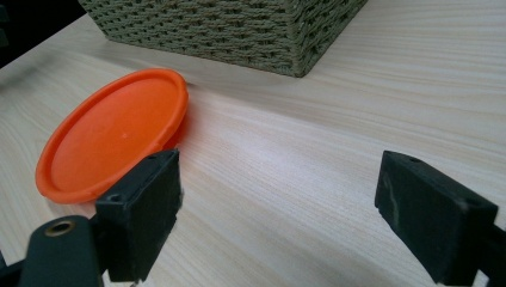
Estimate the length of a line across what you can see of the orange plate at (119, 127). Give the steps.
True size ≈ 14.9 cm
Edges: (38, 188), (183, 80)
Apparent size = √((183 − 38)² + (188 − 80)²) = 181 px
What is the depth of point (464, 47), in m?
0.193
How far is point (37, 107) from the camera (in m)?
0.353
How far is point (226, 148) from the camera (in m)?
0.200
